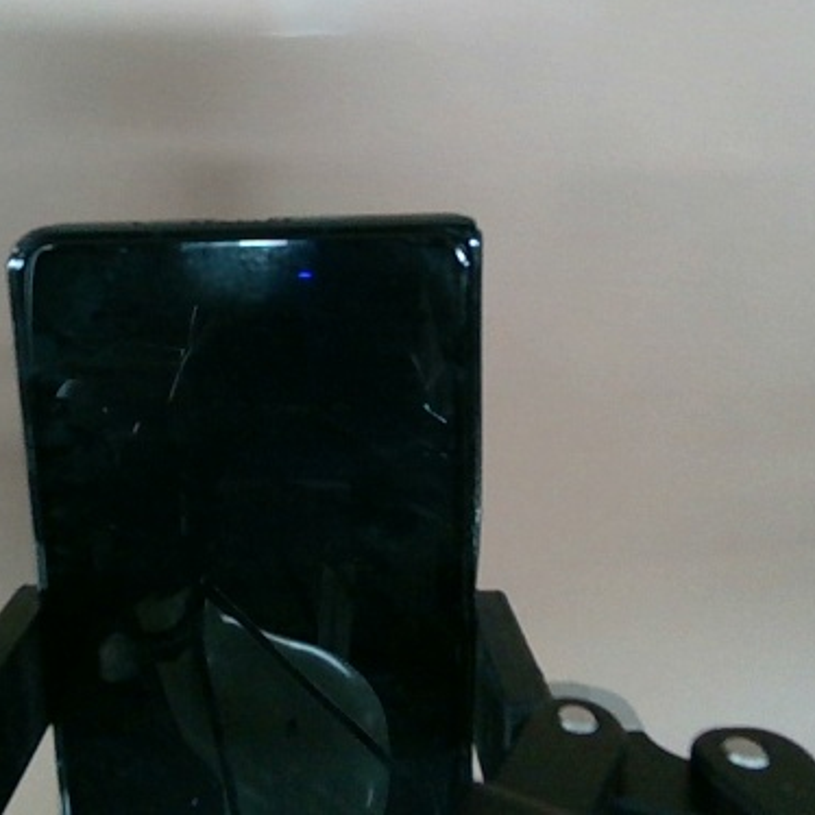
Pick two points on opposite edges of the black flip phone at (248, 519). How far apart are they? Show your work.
Actual size: about 7.0 cm
Endpoints: (36, 525), (478, 513)
Apparent size = sqrt((478 - 36)^2 + (525 - 513)^2) = 442 px
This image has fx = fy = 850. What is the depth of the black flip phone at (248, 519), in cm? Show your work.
Distance = focal length * actual size / apparent size = 850 * 7.0 / 442 = 13.5 cm
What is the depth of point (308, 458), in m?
0.130
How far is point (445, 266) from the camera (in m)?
0.125
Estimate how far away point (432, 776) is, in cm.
13.8
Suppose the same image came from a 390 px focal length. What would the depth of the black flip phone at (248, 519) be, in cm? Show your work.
Distance = focal length * actual size / apparent size = 390 * 7.0 / 442 = 6.2 cm
